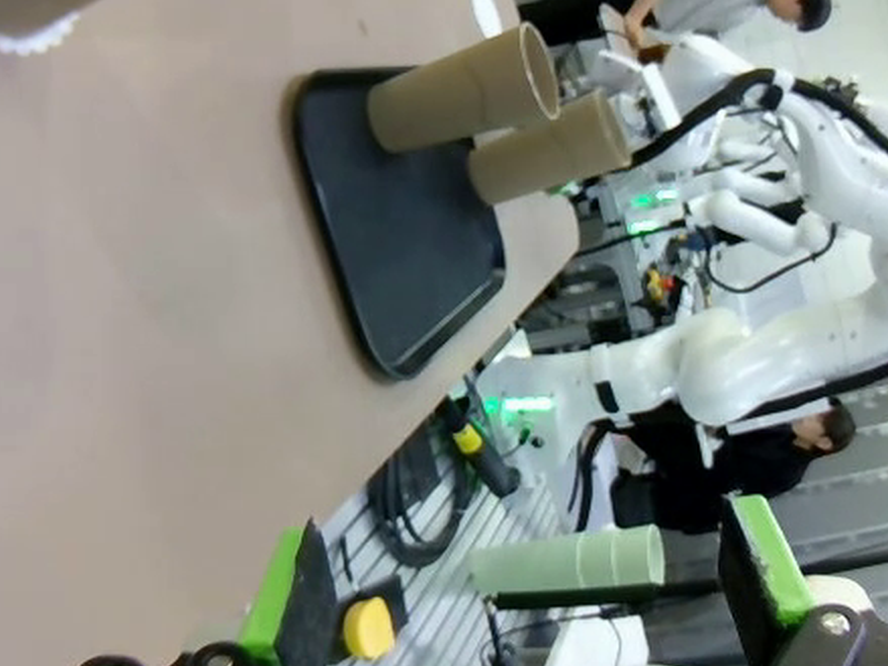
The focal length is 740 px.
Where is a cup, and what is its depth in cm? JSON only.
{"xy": [496, 84], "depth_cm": 59.4}
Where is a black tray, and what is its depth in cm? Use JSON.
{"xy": [411, 235], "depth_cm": 68.5}
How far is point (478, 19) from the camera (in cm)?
99.7
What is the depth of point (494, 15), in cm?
107.8
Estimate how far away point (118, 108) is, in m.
0.383
